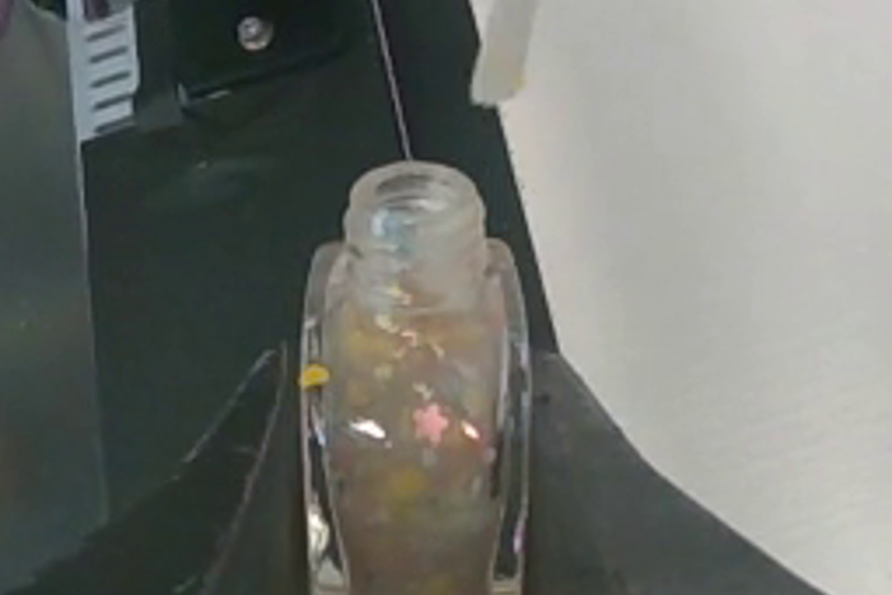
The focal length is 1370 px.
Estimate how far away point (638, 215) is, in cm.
47.6
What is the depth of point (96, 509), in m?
0.474
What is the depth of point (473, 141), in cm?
50.3
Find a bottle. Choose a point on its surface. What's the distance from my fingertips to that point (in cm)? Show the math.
Where the fingertips would meet: at (421, 389), depth ≈ 14.9 cm
Bottle: at (411, 351), depth ≈ 11.9 cm
Ahead = object depth - fingertip depth = 11.9 - 14.9 = -3.0 cm
Right of the fingertips ≈ -0.1 cm
Down from the fingertips ≈ -0.7 cm
Distance = √(ahead² + right² + down²) = √((-3.0)² + (-0.1)² + (-0.7)²) = 3.1 cm
